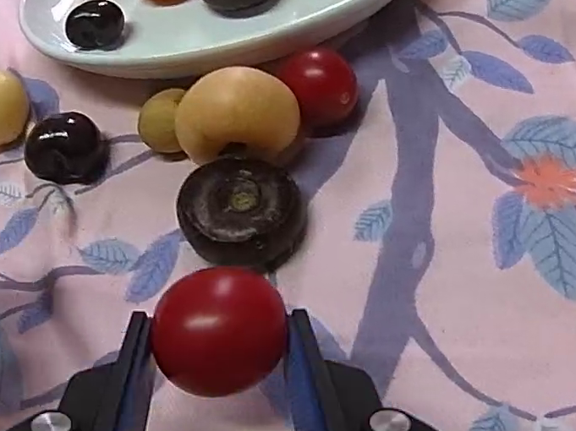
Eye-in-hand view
From the tan speckled fruit at 245,106, in which camera directions and by how much does the shiny red cherry tomato at 217,335 lie? Left/right, up/down, forward/back please.
A. left 0.9 centimeters, down 5.9 centimeters, back 6.8 centimeters
B. left 0.9 centimeters, up 5.9 centimeters, back 6.8 centimeters
=> A
is the shiny red cherry tomato at 217,335 less than 5.9 centimeters across
A. No
B. Yes
=> B
If the plate at 184,34 stays put, does the shiny red cherry tomato at 217,335 need a nudge closer to the camera or farther from the camera to meet it?
A. closer
B. farther
=> B
Image-space vertical direction of the plate at 184,34 relative to the shiny red cherry tomato at 217,335: up or down?
A. down
B. up
=> B
Is the tan speckled fruit at 245,106 narrow enough for a 4 centimeters grip?
A. No
B. Yes
=> B
